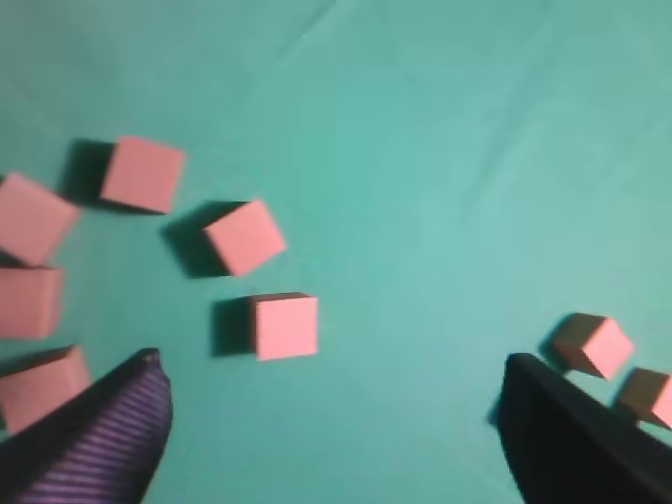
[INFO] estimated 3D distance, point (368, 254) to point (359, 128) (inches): 3.0
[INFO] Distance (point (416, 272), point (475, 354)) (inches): 2.7
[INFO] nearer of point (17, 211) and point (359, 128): point (17, 211)
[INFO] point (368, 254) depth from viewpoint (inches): 12.5
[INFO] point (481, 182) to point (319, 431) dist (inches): 7.4
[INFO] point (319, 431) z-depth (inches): 12.1
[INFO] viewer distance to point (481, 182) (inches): 13.5
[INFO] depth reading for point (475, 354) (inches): 13.4
